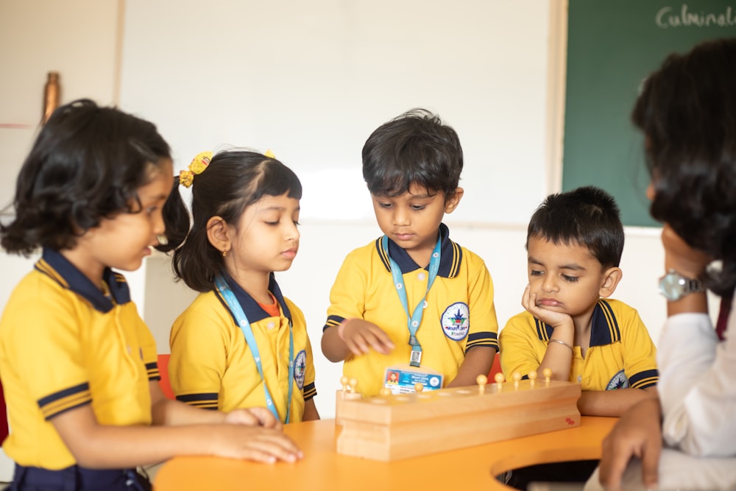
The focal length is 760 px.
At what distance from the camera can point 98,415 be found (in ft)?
4.48

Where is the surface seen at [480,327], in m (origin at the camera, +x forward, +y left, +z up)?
(2.21, -0.33, -0.24)

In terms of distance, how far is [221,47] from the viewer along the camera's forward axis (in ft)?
13.3

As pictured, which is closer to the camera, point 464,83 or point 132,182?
point 132,182

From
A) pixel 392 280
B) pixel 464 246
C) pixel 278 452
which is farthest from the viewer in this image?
pixel 464 246

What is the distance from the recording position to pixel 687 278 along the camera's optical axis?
1288mm

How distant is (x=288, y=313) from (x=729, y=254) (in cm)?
122

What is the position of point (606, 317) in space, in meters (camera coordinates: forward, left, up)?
(2.16, -0.68, -0.21)

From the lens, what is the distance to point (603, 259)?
7.07 ft

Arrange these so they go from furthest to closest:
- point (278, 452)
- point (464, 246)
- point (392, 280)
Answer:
point (464, 246) > point (392, 280) > point (278, 452)

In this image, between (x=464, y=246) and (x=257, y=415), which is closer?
(x=257, y=415)

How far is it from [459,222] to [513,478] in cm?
204

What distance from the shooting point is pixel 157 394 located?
5.17ft

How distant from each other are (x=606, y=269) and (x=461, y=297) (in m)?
0.42

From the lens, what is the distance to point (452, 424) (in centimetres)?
133

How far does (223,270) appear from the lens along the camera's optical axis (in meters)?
2.02

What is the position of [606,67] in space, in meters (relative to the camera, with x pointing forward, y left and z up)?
(3.82, -1.21, 0.90)

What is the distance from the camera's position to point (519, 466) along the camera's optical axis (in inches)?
53.3

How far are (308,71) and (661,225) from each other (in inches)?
78.3

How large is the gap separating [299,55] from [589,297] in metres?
2.42

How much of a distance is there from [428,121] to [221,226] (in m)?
0.75

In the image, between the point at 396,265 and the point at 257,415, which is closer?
the point at 257,415

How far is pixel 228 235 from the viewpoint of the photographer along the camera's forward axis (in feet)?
6.67
